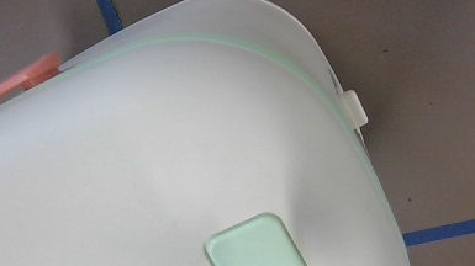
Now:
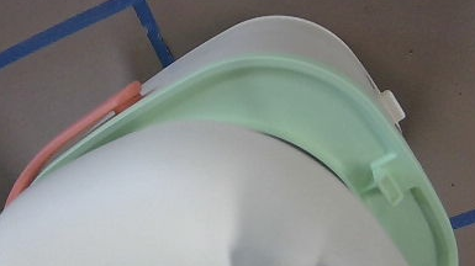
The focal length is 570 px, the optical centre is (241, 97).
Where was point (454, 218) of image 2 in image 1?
[407, 235]
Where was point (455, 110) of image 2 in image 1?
[423, 121]
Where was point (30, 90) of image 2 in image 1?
out of view
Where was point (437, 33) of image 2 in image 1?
[416, 35]
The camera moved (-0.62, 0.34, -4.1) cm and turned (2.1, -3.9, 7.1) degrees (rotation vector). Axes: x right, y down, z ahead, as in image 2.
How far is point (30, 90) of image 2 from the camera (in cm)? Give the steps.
Match in image 1: out of view, so can't triangulate
Depth ≈ 41.1 cm
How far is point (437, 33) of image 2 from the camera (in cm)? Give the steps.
Match in image 1: (416, 35)
Lens distortion: small
Corrected for the turn = (416, 35) rotated by (-2.1, 3.9, -7.1) degrees = (451, 31)
Disparity in x = 451 - 437 = 14 px
Pixels from centre = 451 - 241 = 210 px
Depth = (focal length * move right - pixels from centre * move ahead) / disparity = (570 * (-0.62) - 210 * (-4.1)) / 14 = (-353.4 - (-861)) / 14 = 507.6 / 14 = 36.3 cm
